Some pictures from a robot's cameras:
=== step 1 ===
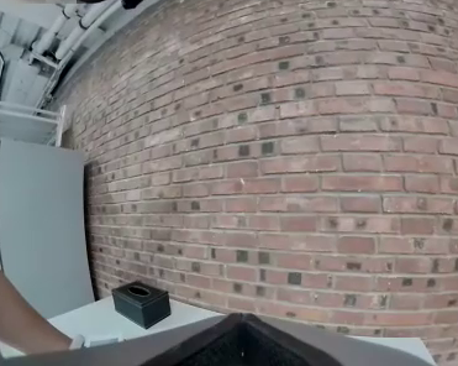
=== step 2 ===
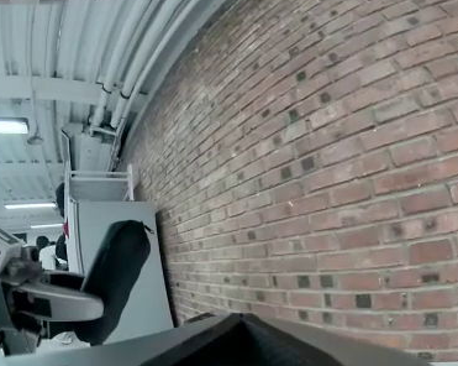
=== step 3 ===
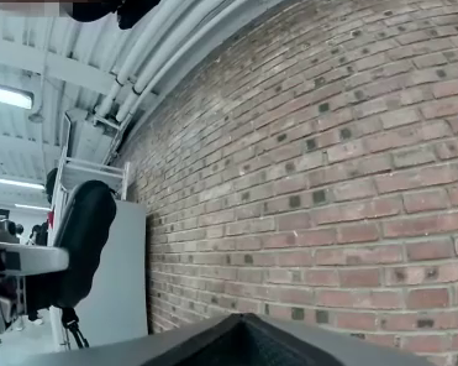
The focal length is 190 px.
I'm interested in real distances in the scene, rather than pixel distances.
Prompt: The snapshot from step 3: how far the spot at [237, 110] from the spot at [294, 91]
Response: About 0.287 meters.

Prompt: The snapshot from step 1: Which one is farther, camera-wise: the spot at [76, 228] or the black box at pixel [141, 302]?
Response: The spot at [76, 228] is the farther one.

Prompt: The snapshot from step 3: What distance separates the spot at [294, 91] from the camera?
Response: Estimated at 0.684 meters.

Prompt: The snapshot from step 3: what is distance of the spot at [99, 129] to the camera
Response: Around 2.074 meters.

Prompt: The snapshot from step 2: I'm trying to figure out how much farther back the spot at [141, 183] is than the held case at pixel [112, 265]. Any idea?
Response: 1.587 meters behind.

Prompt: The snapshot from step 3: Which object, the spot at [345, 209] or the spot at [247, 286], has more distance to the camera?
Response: The spot at [247, 286] is further away.

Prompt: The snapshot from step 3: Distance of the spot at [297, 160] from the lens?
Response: Close to 0.603 meters.

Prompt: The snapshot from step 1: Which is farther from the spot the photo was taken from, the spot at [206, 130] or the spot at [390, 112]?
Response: I'd go with the spot at [206, 130].

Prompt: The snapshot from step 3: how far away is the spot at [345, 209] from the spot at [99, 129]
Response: About 2.601 meters.

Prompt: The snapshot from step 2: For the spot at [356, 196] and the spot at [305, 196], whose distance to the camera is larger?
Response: Farther: the spot at [305, 196]

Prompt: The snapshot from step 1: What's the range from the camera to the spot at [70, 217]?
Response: The camera is 0.902 meters from the spot at [70, 217].

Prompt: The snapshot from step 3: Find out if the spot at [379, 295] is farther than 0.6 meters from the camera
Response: no

